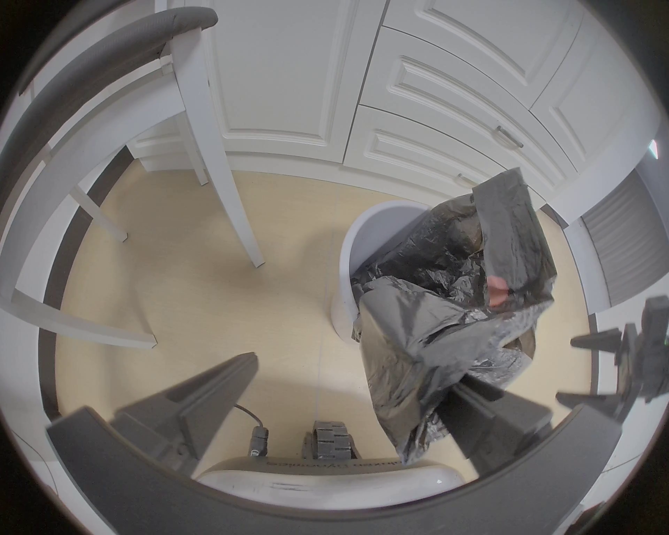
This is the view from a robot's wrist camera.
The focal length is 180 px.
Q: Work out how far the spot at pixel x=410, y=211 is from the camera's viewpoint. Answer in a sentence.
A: The distance from the camera to the spot at pixel x=410, y=211 comes out to 24.2 cm.
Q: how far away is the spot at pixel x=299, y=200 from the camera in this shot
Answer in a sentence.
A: The spot at pixel x=299, y=200 sits 50.9 cm from the camera.
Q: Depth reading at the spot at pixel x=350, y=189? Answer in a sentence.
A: The spot at pixel x=350, y=189 has a depth from the camera of 56.0 cm.
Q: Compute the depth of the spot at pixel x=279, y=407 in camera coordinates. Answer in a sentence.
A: By my estimate, the spot at pixel x=279, y=407 is 30.2 cm from the camera.
